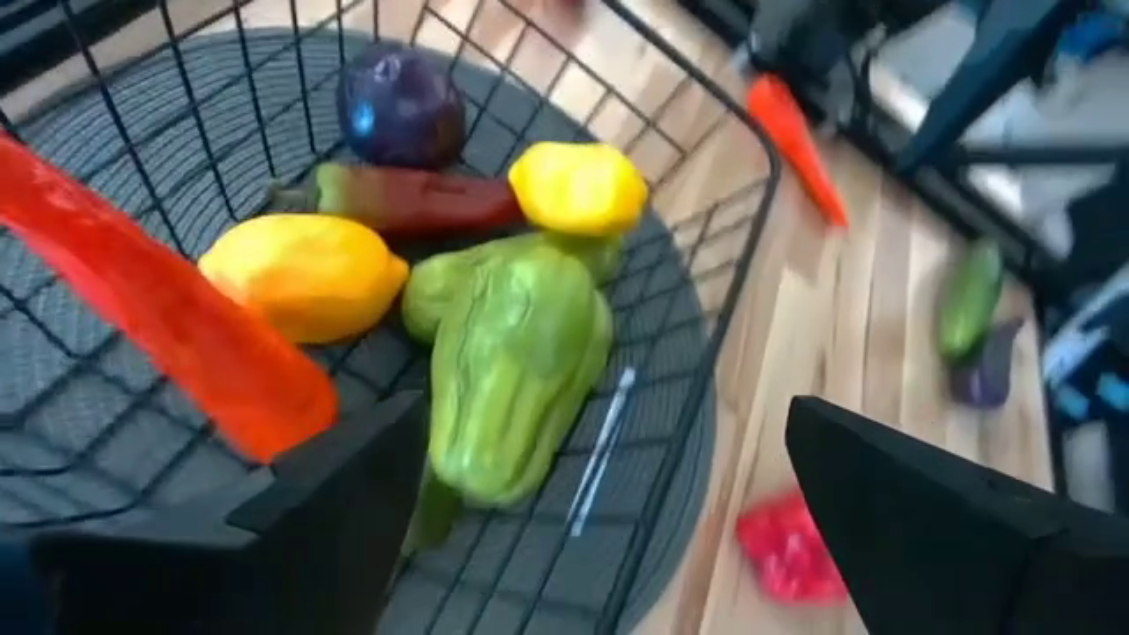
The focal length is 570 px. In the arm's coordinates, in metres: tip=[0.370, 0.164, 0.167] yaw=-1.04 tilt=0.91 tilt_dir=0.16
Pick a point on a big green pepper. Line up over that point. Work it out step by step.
Big green pepper: at (514, 360)
Where the gripper would land: (437, 525)
Error right in the picture ≈ 0.009 m
Error up in the picture ≈ 0.051 m
Picture right, in the arm's axes = (cos(yaw), sin(yaw)) = (cos(-1.04), sin(-1.04)) = (0.506, -0.862)
Picture up, in the arm's axes = (-sin(yaw), cos(yaw)) = (0.862, 0.506)
Move = error right * picture right + error up * picture up = 0.009 * (0.506, -0.862) + 0.051 * (0.862, 0.506) = (0.049, 0.018) m
New position = tip + move = (0.370, 0.164) + (0.049, 0.018) = (0.419, 0.182) m
Length of the move = sqrt(0.049^2 + 0.018^2) = 0.052 m
Lined up before the move (within 0.02 m)? 0.052 >= 0.02, so no
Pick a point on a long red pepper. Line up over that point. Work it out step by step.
Long red pepper: at (168, 307)
Where the gripper would land: (437, 525)
Error right in the picture ≈ -0.103 m
Error up in the picture ≈ 0.054 m
Picture right, in the arm's axes = (cos(yaw), sin(yaw)) = (cos(-1.04), sin(-1.04)) = (0.506, -0.862)
Picture up, in the arm's axes = (-sin(yaw), cos(yaw)) = (0.862, 0.506)
Move = error right * picture right + error up * picture up = -0.103 * (0.506, -0.862) + 0.054 * (0.862, 0.506) = (-0.006, 0.116) m
New position = tip + move = (0.370, 0.164) + (-0.006, 0.116) = (0.364, 0.280) m
Length of the move = sqrt((-0.006)^2 + 0.116^2) = 0.116 m
Lined up before the move (within 0.02 m)? 0.116 >= 0.02, so no
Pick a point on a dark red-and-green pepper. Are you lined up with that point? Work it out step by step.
Dark red-and-green pepper: at (415, 196)
Where the gripper would land: (437, 525)
Error right in the picture ≈ -0.029 m
Error up in the picture ≈ 0.149 m
Picture right, in the arm's axes = (cos(yaw), sin(yaw)) = (cos(-1.04), sin(-1.04)) = (0.506, -0.862)
Picture up, in the arm's axes = (-sin(yaw), cos(yaw)) = (0.862, 0.506)
Move = error right * picture right + error up * picture up = -0.029 * (0.506, -0.862) + 0.149 * (0.862, 0.506) = (0.114, 0.100) m
New position = tip + move = (0.370, 0.164) + (0.114, 0.100) = (0.484, 0.264) m
Length of the move = sqrt(0.114^2 + 0.100^2) = 0.152 m
Lined up (within 0.02 m)? 0.152 >= 0.02, so no
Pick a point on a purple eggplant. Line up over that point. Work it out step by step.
Purple eggplant: at (403, 110)
Where the gripper would land: (437, 525)
Error right in the picture ≈ -0.044 m
Error up in the picture ≈ 0.184 m
Picture right, in the arm's axes = (cos(yaw), sin(yaw)) = (cos(-1.04), sin(-1.04)) = (0.506, -0.862)
Picture up, in the arm's axes = (-sin(yaw), cos(yaw)) = (0.862, 0.506)
Move = error right * picture right + error up * picture up = -0.044 * (0.506, -0.862) + 0.184 * (0.862, 0.506) = (0.136, 0.131) m
New position = tip + move = (0.370, 0.164) + (0.136, 0.131) = (0.506, 0.295) m
Length of the move = sqrt(0.136^2 + 0.131^2) = 0.189 m
Lined up before the move (within 0.02 m)? 0.189 >= 0.02, so no
